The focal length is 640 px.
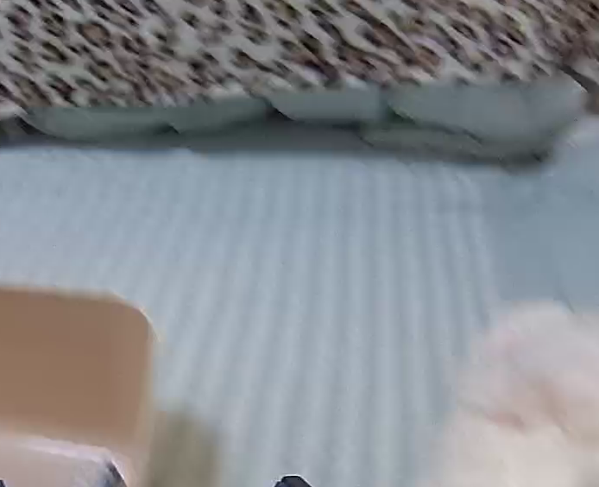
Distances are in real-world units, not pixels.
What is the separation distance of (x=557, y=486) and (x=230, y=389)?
230 mm

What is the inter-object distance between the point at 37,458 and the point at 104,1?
480mm

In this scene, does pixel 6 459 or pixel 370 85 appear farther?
pixel 370 85

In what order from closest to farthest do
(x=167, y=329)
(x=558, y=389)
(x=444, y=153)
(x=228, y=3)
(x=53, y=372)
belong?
(x=558, y=389)
(x=53, y=372)
(x=167, y=329)
(x=228, y=3)
(x=444, y=153)

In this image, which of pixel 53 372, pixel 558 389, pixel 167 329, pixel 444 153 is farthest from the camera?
pixel 444 153

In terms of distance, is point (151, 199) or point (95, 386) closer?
point (95, 386)

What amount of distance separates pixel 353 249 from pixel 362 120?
0.258 meters

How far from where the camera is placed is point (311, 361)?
45.1 centimetres

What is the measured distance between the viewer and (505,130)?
721 millimetres

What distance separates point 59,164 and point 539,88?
21.67 inches

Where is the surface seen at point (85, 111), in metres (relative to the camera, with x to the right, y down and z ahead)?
(-0.243, -0.159, 0.714)

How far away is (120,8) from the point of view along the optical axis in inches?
24.86

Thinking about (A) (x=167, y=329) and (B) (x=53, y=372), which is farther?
(A) (x=167, y=329)

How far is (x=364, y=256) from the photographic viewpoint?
56.5 centimetres

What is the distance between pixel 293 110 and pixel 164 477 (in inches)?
20.12

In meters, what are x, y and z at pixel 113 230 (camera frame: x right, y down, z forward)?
(-0.174, -0.014, 0.589)

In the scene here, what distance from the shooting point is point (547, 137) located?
737mm

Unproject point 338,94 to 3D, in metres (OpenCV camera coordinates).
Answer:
(0.050, -0.171, 0.732)

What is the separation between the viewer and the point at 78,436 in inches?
14.53

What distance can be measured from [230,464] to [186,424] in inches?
1.73

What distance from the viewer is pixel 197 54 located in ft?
2.168

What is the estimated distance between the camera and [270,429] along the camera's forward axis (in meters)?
0.396

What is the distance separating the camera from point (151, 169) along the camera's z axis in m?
0.691
